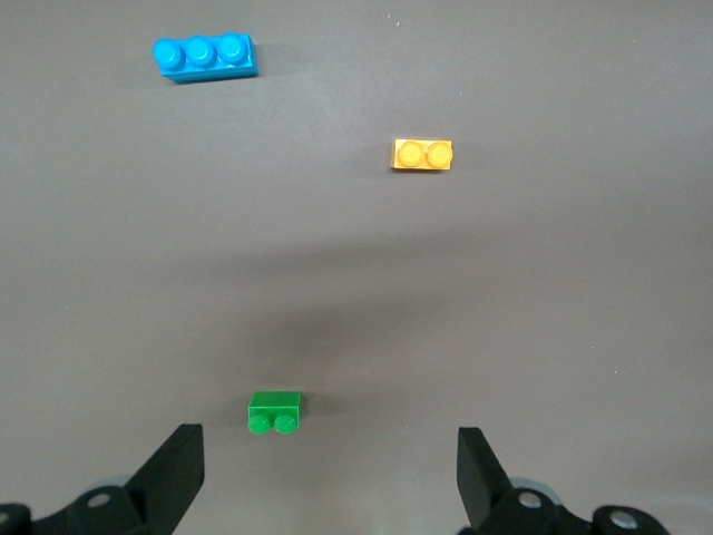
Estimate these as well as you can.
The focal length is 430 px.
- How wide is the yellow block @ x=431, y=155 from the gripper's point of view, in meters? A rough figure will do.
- About 0.03 meters.
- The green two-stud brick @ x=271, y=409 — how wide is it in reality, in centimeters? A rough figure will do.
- 5 centimeters, roughly.
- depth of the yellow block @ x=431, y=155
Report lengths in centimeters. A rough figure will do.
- About 46 centimeters.
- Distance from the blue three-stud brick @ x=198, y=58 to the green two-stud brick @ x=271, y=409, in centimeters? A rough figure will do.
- ~40 centimeters
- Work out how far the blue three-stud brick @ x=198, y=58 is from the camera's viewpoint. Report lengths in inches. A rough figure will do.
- Around 16 inches.
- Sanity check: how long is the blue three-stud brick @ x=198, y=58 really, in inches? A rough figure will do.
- I'd say 4 inches.
